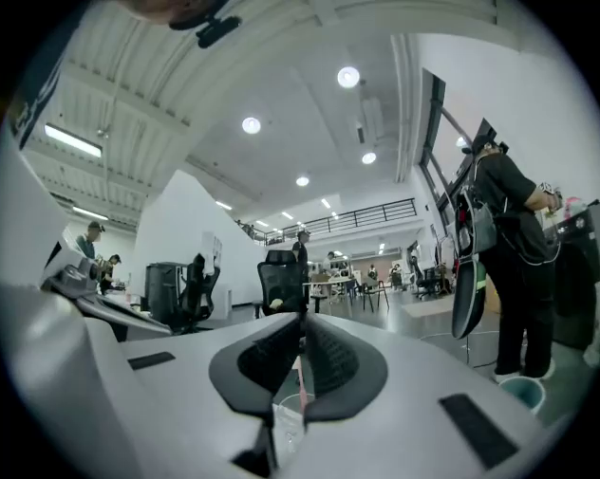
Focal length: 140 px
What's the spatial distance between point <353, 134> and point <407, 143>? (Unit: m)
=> Roughly 1.89 metres in a straight line.
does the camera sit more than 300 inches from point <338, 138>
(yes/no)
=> no
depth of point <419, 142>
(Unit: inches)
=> Point <419, 142> sits about 128 inches away.
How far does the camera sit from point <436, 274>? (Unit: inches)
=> Estimated at 119 inches.
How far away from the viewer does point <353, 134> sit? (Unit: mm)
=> It's 4205 millimetres away.
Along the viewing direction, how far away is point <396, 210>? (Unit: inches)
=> Roughly 207 inches from the viewpoint.
